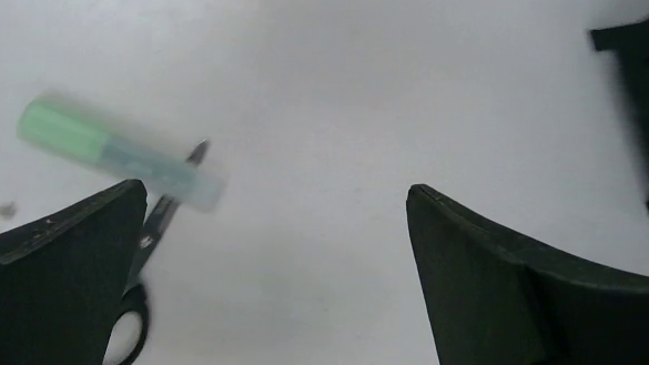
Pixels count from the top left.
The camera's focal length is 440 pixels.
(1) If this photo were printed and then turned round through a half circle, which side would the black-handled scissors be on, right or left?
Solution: right
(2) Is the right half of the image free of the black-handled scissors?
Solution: yes
